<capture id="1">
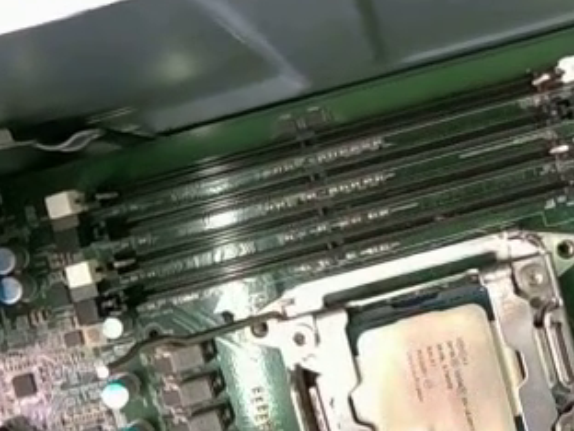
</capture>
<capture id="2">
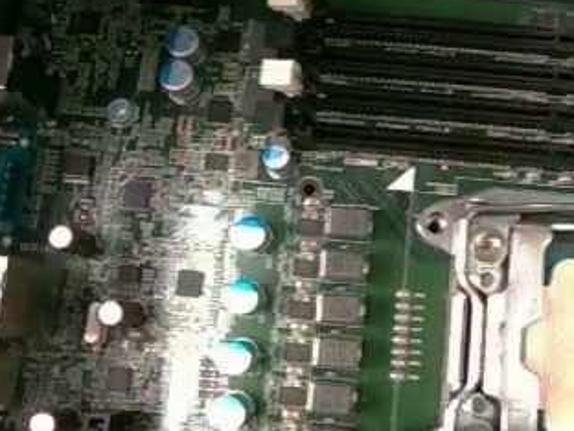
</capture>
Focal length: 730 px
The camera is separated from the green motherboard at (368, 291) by 7.0 inches.
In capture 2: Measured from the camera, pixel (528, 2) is 7.2 inches away.
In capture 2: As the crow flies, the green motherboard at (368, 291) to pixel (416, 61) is 2.3 inches.
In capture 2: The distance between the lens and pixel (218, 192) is 7.4 inches.
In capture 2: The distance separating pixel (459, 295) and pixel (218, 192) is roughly 2.6 inches.
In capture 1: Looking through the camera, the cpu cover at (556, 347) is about 7.9 inches away.
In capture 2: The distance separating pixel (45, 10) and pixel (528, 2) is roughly 5.0 inches.
